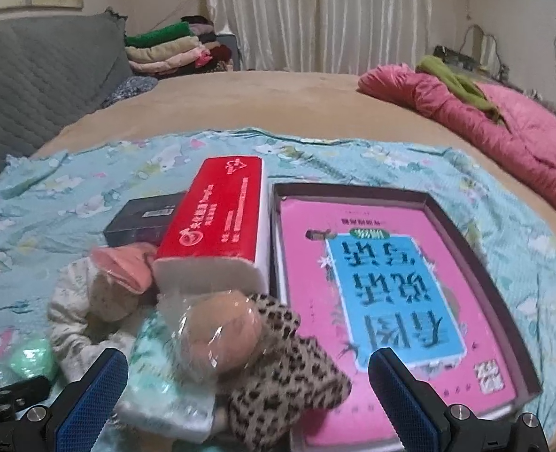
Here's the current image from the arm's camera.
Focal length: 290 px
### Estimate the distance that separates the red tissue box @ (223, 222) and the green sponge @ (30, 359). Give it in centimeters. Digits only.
19

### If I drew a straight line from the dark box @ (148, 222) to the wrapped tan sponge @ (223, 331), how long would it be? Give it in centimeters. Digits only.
16

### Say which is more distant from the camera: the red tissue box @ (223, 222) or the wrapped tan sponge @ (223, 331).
red tissue box

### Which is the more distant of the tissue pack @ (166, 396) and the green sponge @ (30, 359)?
green sponge

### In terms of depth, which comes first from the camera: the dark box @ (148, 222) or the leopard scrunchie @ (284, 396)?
leopard scrunchie

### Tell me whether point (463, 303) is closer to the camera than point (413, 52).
yes

